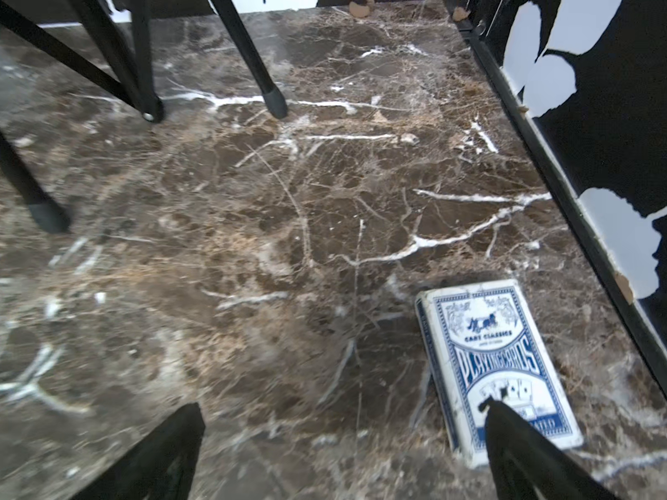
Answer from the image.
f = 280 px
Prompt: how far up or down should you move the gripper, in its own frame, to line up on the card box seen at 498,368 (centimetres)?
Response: down by 4.3 centimetres

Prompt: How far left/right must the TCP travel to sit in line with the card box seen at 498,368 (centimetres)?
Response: right by 9.6 centimetres

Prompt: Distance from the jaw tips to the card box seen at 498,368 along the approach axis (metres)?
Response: 0.061 metres

